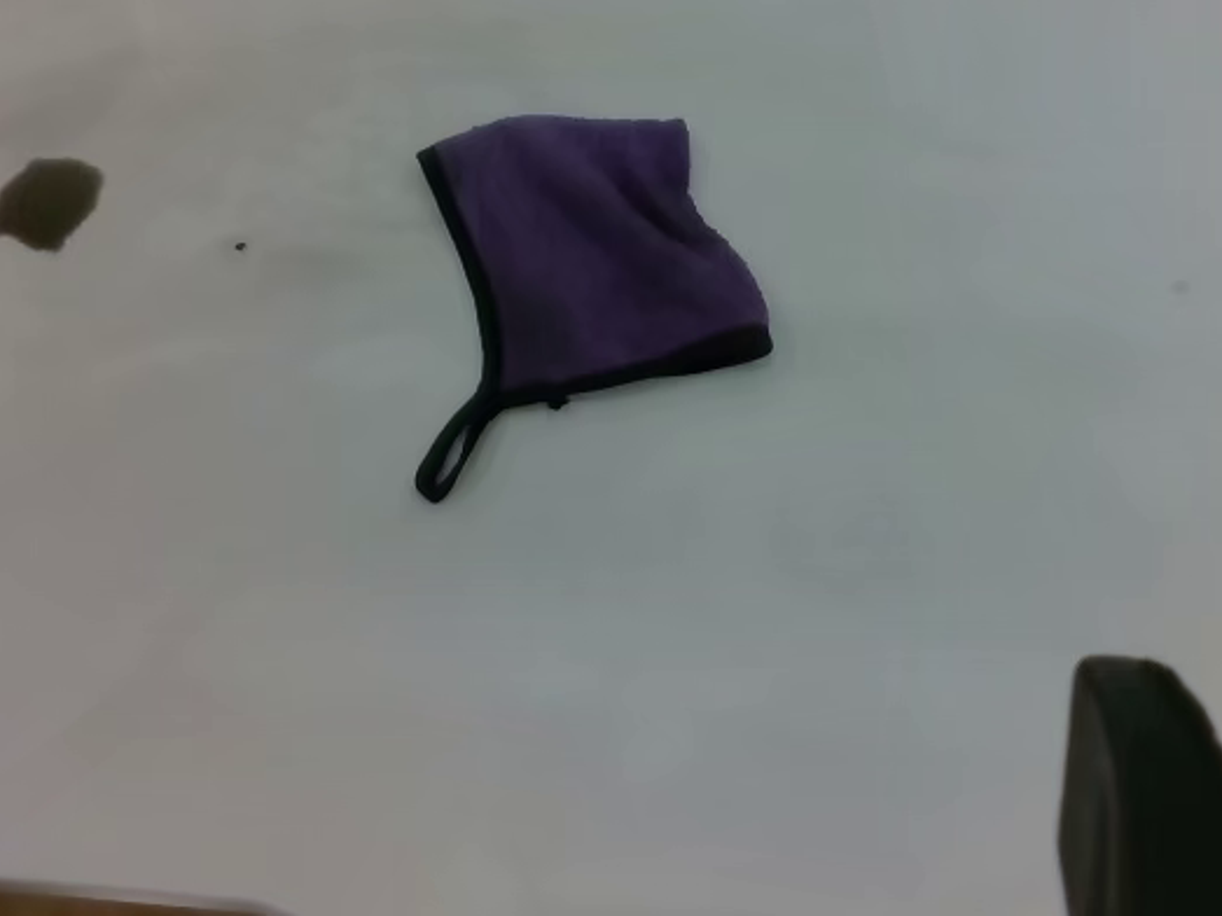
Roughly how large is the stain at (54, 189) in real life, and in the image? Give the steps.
Physical size ≈ 4.1 cm
Edge pixels: (14, 238), (79, 161)
Size in the image = √((79 − 14)² + (238 − 161)²) = 101 px
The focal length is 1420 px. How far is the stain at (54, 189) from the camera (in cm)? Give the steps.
Depth = focal length × physical size / size in the image = 1420 × 4.1 / 101 = 57.6 cm
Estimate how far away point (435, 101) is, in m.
0.60
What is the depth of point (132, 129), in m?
0.59
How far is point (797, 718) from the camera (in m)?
0.47
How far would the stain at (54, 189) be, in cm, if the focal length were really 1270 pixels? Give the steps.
Depth = focal length × physical size / size in the image = 1270 × 4.1 / 101 = 51.6 cm
